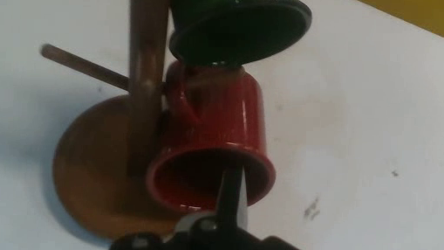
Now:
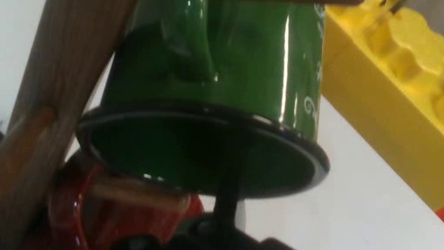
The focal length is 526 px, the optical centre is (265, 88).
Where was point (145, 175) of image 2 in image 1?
[213, 63]
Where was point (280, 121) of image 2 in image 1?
out of view
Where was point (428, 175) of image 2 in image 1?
[432, 11]
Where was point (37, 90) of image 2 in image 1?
[140, 35]
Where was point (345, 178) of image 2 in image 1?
[354, 35]
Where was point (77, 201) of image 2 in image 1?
[181, 96]
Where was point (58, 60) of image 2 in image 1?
[146, 13]
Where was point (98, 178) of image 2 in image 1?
[187, 79]
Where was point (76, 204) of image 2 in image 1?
[181, 97]
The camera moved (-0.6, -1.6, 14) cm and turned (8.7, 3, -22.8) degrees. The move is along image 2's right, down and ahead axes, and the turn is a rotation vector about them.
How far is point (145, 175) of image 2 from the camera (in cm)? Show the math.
Match in image 1: (213, 63)
Lens distortion: small
Without the rotation = (213, 63) rotated by (-8.7, -3, 22.8) degrees = (184, 117)
Disparity in y = 117 - 175 = -58 px
Pixels from centre = 117 - 88 = 29 px
Depth = (focal length * move down - pixels from centre * move ahead) / disparity = (526 * (-1.6) - 29 * 14) / (-58) = (-841.6 - 406) / (-58) = -1247.6 / (-58) = 21.5 cm
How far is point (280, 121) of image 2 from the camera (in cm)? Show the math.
Match in image 1: out of view, so can't triangulate
Depth by eye ~ 15.9 cm
